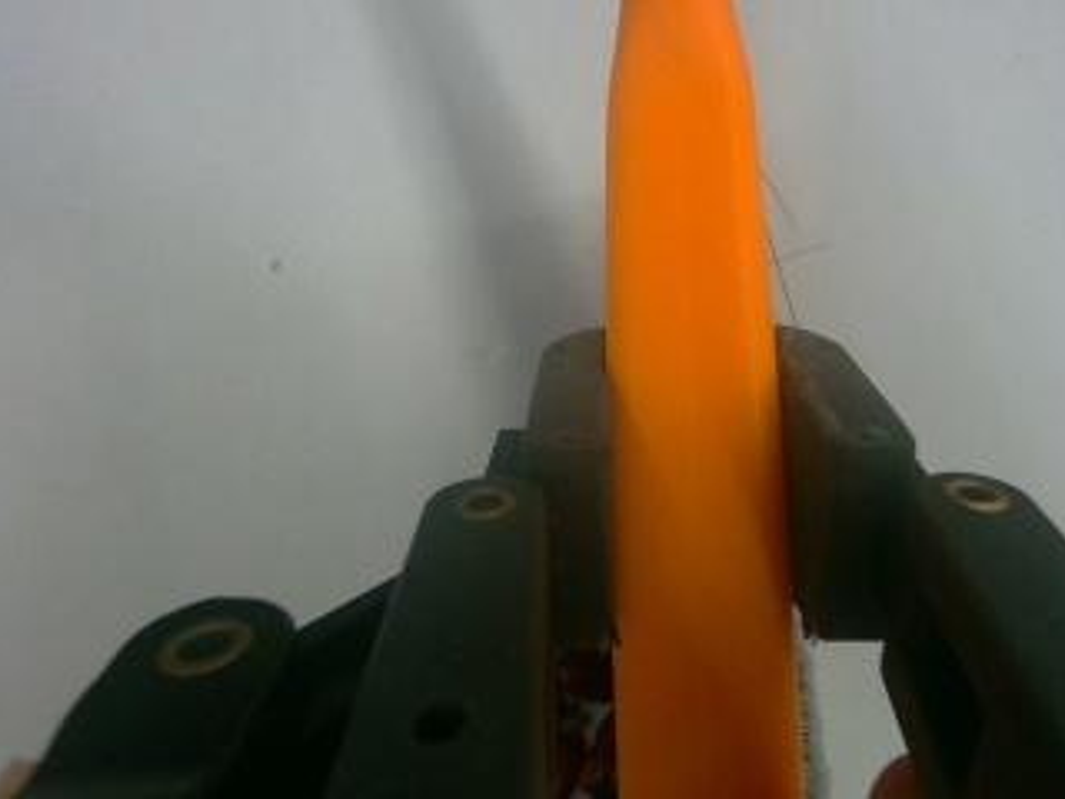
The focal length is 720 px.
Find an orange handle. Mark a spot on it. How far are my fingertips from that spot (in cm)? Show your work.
Where the fingertips would meet: at (691, 455), depth ≈ 11.2 cm
Orange handle: at (707, 660), depth ≈ 8.2 cm
Forward = object depth − fingertip depth = 8.2 − 11.2 = -3.0 cm
Right of the fingertips ≈ -0.1 cm
Down from the fingertips ≈ 2.1 cm
Total distance = √(forward² + right² + down²) = √((-3.0)² + (-0.1)² + 2.1²) = 3.7 cm
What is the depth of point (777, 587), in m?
0.085
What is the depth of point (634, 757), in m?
0.083
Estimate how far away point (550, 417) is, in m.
0.083
